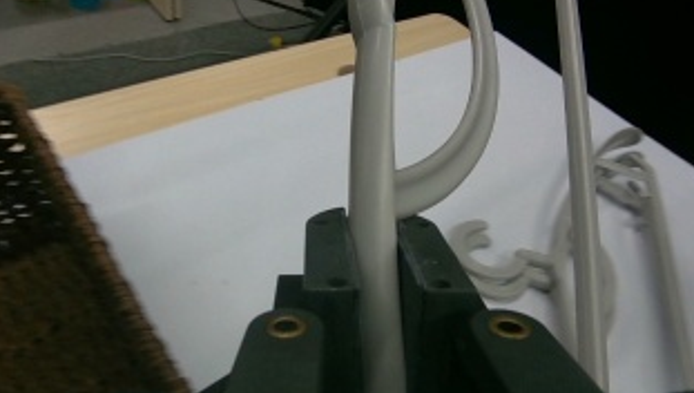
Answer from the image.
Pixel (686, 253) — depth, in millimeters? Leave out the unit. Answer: 477
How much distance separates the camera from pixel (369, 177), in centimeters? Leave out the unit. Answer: 9.9
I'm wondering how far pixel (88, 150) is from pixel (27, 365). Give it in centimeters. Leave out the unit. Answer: 21.6
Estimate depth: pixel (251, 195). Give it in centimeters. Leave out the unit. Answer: 41.8
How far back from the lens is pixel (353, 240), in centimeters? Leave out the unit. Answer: 9.3
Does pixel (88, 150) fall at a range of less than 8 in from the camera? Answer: No.
